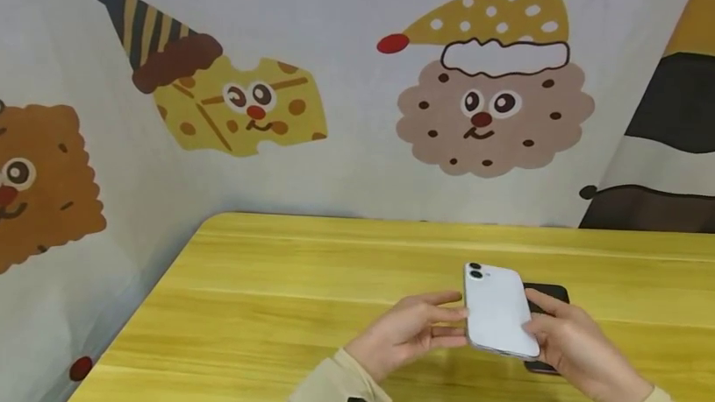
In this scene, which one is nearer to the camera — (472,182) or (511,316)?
(511,316)

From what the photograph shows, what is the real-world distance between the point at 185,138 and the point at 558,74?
0.582 m

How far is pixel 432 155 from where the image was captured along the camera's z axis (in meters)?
0.639

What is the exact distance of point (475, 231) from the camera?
71.0 cm

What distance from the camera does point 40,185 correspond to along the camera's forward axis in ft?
1.679

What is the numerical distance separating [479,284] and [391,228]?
0.278 metres

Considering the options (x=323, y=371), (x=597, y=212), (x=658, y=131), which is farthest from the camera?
(x=597, y=212)

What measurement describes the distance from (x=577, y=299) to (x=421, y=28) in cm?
46.6

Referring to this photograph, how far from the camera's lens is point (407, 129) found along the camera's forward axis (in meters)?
0.611

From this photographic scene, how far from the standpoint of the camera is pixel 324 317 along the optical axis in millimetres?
587

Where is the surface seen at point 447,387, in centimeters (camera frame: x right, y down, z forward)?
(10.8, 24.8, 49.1)

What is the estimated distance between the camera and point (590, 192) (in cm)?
65.1

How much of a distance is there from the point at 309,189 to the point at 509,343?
1.519 ft

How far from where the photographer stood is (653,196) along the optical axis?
656 mm

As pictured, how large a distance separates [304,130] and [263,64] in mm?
124

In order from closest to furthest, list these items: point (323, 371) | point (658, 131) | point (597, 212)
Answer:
point (323, 371)
point (658, 131)
point (597, 212)

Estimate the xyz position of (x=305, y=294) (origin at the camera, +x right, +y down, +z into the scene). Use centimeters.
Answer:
(-7.7, 15.4, 61.8)

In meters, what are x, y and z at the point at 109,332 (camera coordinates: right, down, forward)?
(-0.371, 0.218, 0.642)

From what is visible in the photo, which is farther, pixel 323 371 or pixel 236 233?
pixel 236 233

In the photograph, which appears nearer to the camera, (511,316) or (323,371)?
(323,371)

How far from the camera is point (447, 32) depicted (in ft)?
1.628

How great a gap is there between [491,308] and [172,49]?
22.51 inches

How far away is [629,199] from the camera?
66.7cm
